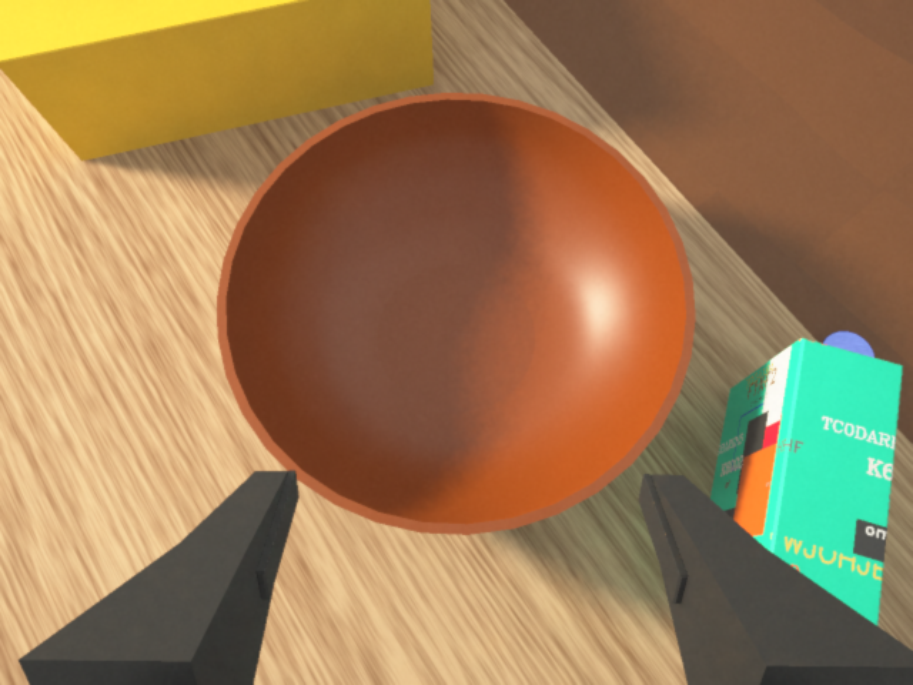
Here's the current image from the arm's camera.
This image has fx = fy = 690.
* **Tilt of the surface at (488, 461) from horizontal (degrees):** 34°
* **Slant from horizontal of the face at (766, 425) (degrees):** 90°
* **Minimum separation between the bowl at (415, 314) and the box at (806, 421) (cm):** 3 cm
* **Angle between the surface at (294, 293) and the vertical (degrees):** 44°
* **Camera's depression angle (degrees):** 71°
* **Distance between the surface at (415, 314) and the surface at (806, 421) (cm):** 14 cm
